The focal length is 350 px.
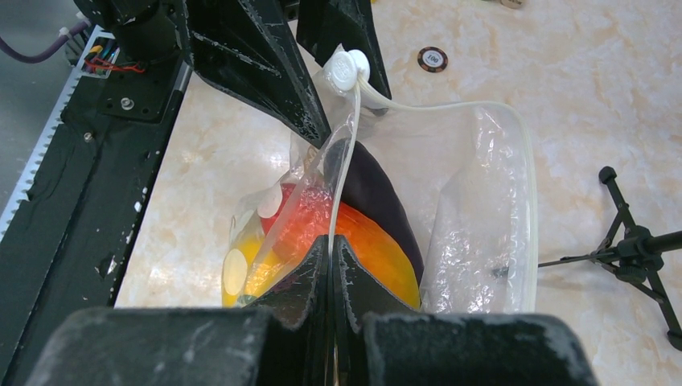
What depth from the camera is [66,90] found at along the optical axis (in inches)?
15.52

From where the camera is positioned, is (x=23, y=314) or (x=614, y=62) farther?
(x=614, y=62)

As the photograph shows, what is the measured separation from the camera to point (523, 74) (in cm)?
45.4

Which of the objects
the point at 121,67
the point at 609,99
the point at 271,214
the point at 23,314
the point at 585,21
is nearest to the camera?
the point at 271,214

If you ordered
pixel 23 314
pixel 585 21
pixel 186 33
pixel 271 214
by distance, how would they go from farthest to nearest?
pixel 585 21 → pixel 23 314 → pixel 271 214 → pixel 186 33

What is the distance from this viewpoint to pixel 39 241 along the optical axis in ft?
1.10

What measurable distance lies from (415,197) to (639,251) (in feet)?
0.67

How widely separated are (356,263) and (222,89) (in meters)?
0.12

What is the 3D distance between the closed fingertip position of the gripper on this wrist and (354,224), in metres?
0.04

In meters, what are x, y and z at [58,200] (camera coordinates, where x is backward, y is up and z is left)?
(-0.348, -0.005, 0.287)

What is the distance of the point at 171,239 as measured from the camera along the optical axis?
13.81 inches

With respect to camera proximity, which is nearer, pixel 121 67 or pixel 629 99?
pixel 121 67

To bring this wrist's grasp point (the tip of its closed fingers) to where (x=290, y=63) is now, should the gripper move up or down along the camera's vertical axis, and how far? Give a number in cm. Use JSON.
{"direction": "up", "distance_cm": 7.6}

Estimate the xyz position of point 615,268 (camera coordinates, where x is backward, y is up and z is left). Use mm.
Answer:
(-325, -70, -260)

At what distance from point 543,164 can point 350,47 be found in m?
0.33

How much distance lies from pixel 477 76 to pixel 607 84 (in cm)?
18.0

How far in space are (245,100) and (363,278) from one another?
119 millimetres

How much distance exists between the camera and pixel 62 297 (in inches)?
12.68

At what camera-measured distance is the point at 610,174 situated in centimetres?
39.1

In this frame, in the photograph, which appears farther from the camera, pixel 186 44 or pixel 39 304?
pixel 39 304

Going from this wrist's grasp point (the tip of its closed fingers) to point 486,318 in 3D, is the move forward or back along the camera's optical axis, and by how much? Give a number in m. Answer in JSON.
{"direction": "back", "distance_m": 0.116}

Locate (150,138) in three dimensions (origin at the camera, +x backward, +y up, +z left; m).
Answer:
(-0.385, 0.063, 0.212)

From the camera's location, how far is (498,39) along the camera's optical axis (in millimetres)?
471

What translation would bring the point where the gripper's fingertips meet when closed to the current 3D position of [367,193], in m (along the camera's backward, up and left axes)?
(-0.054, 0.022, -0.019)

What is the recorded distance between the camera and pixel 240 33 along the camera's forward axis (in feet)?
0.52

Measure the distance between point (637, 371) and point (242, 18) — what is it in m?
0.46

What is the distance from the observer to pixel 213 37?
0.534 ft
